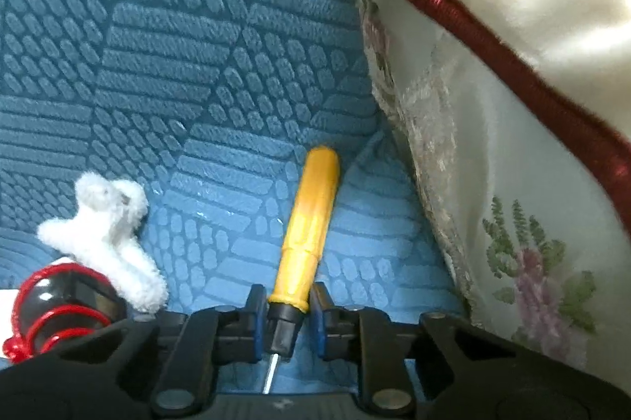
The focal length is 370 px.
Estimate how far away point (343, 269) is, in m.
0.182
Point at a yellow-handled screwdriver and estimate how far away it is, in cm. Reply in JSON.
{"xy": [307, 227], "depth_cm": 16.7}
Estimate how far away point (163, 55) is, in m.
0.165
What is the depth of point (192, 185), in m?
0.226
